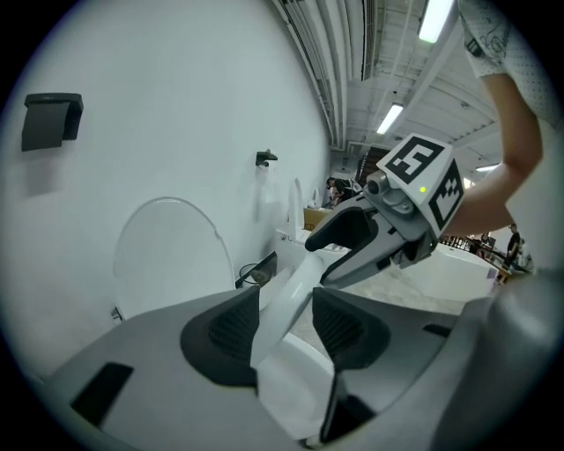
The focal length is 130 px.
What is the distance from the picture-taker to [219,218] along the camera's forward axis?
748 millimetres

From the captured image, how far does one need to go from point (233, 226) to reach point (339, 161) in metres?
5.39

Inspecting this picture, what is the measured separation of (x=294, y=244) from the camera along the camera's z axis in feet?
3.69

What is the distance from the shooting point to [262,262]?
1392 millimetres

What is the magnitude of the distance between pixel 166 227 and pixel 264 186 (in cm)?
92.5

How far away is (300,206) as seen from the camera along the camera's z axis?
1359mm

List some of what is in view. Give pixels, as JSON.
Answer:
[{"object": "toilet seat", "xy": [295, 296]}]

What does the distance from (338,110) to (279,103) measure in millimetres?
1753

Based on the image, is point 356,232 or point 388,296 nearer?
point 356,232

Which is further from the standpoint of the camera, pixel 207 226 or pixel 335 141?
pixel 335 141

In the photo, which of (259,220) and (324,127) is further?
(324,127)

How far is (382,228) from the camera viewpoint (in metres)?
0.12

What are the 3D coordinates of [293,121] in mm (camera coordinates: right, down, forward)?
(105, -1135, 1253)

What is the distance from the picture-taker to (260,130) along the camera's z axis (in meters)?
0.85

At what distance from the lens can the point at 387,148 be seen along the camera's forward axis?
9.607 ft

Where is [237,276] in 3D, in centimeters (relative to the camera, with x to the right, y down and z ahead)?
(-37.9, 42.7, 102.6)

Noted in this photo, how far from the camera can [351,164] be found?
4.75 meters

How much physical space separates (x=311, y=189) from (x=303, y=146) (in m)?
1.14
